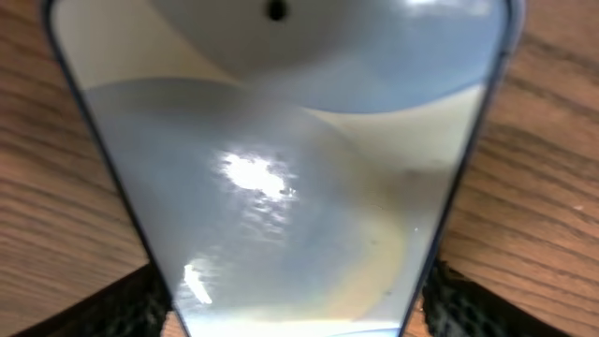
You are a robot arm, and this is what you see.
How far is the phone laterally from where the fingertips are? Report lengths in inches.
Answer:
left by 0.1
What's the vertical misalignment between the gripper heading and the phone, seen in the wrist cam? Report lengths in inches.
Answer:
up by 2.2
